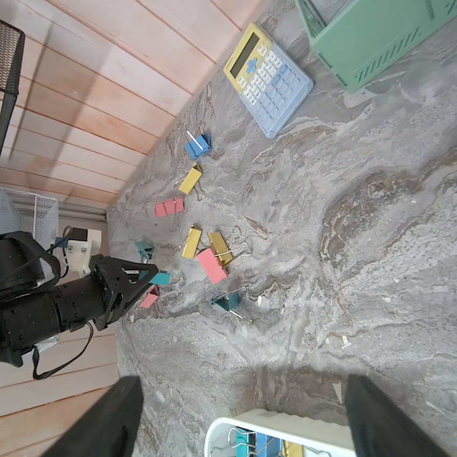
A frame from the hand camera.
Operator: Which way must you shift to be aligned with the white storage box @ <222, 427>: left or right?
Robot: Left
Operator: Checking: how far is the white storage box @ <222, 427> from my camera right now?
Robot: Approx. 31.5 cm
